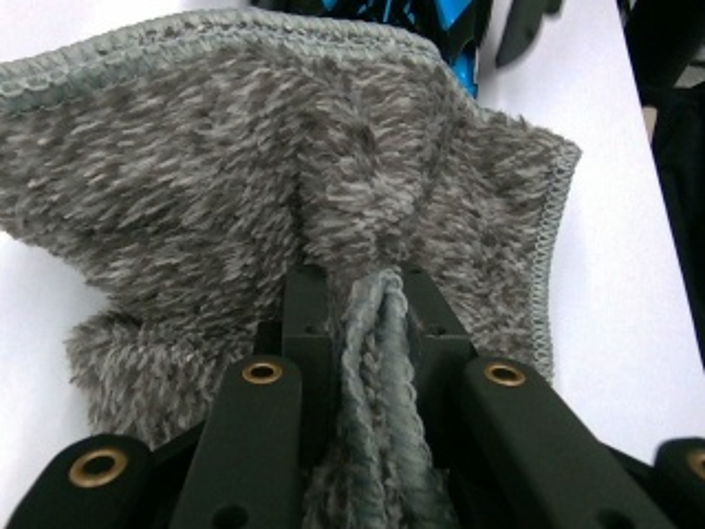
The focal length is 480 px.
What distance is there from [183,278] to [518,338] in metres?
0.072

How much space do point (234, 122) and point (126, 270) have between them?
0.036 metres

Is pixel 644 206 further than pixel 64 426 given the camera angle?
Yes

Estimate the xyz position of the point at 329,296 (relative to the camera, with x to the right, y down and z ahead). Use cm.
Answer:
(-0.4, 0.6, 8.9)

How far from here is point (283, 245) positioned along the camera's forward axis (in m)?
0.099

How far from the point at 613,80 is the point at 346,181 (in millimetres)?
148

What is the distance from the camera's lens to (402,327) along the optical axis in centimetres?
8.5

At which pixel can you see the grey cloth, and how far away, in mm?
(285,199), 96 mm

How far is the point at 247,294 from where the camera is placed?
0.333 ft

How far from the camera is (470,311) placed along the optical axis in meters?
0.106

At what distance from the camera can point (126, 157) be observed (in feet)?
0.275

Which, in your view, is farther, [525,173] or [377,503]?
[525,173]

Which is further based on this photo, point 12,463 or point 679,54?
point 679,54

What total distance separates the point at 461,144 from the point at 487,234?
22 mm

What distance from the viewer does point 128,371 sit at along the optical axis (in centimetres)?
9.6

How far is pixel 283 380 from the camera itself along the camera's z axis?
0.068m

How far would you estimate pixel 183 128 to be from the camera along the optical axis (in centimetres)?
8.6

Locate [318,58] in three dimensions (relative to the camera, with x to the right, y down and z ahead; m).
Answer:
(-0.007, -0.040, 0.093)
